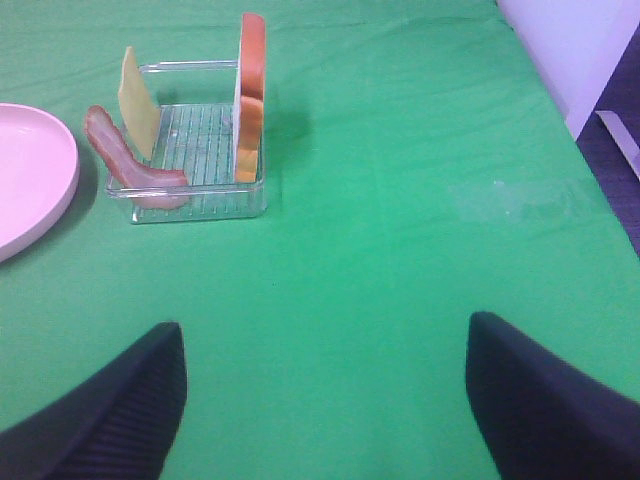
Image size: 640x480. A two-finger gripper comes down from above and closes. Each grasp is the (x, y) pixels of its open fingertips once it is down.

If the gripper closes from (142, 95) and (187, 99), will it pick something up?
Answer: No

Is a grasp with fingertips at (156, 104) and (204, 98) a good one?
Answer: No

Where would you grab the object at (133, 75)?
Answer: [[115, 97], [152, 94]]

